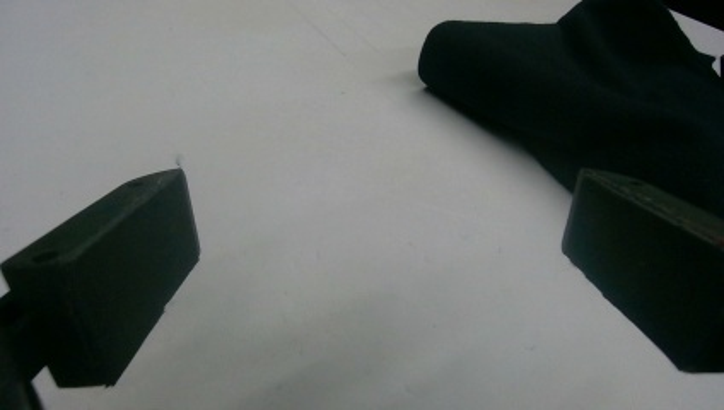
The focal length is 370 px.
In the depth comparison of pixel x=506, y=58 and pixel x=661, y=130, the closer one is pixel x=661, y=130.
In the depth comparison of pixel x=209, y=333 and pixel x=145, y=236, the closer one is pixel x=145, y=236.
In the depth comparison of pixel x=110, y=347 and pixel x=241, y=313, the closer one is pixel x=110, y=347.
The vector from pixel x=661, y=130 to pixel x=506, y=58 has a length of 8.9 centimeters.
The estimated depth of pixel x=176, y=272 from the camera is 8.0 centimeters.
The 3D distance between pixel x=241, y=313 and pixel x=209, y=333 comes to 1.2 centimeters.
